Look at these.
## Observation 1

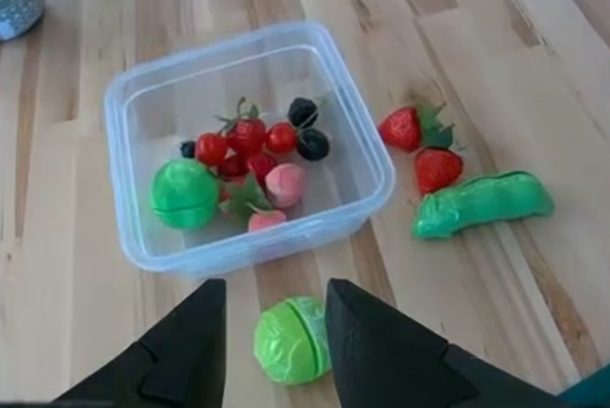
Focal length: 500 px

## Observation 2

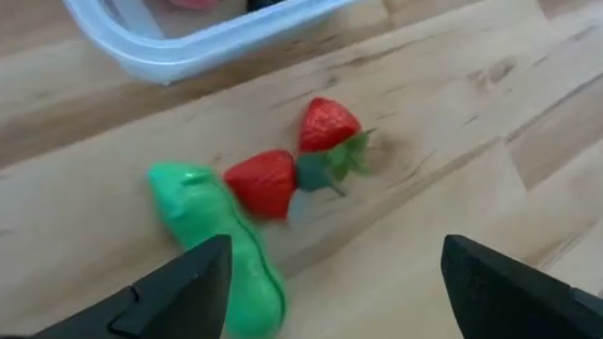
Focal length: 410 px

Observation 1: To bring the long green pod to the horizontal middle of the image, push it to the left.
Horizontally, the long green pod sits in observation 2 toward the left.
